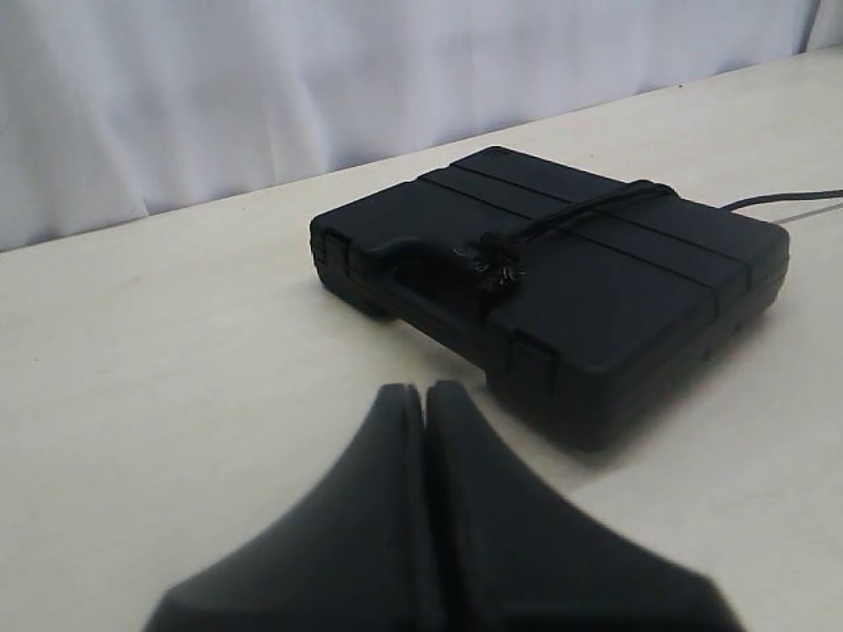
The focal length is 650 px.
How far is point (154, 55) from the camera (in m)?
0.57
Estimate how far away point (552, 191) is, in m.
0.49
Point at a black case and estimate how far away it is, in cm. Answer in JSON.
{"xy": [627, 296], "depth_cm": 36.3}
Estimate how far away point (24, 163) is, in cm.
56.6
